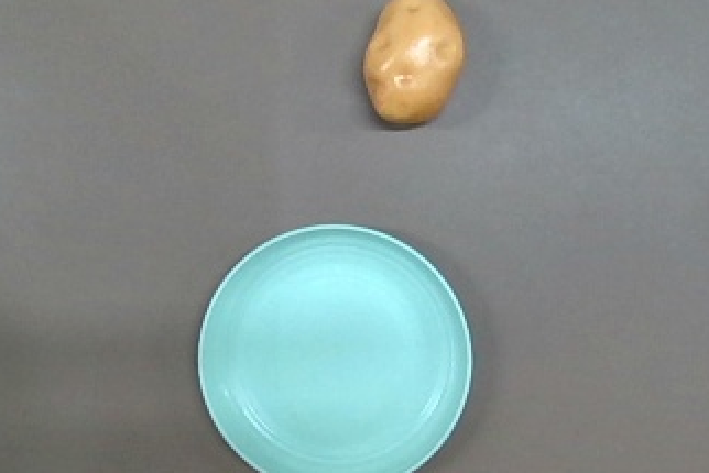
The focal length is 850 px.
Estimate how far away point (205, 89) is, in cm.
62.6
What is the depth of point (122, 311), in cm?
63.9
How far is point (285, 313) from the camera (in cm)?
62.7
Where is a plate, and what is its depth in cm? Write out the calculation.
Location: (335, 359)
Opposite edges: (199, 360), (472, 360)
Size in the image = 472 − 199 = 273 px
True size ≈ 19.8 cm
Distance from the camera = focal length × true size ÷ size in the image = 850 × 19.8 ÷ 273 = 61.6 cm
